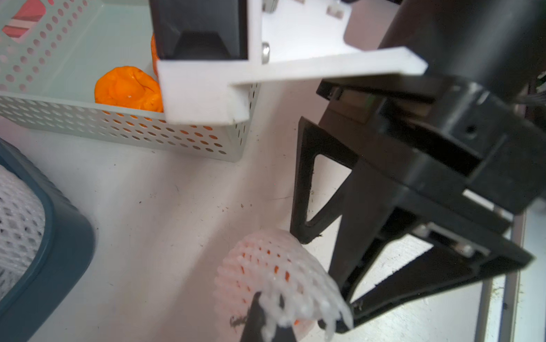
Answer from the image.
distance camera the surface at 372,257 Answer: ~0.093 m
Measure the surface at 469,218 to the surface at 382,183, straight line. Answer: ~0.028 m
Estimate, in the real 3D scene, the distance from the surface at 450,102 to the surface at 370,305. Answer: ~0.086 m
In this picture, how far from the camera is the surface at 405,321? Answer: ~0.194 m
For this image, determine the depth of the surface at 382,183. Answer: ~0.078 m
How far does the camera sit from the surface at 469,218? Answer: ~0.076 m
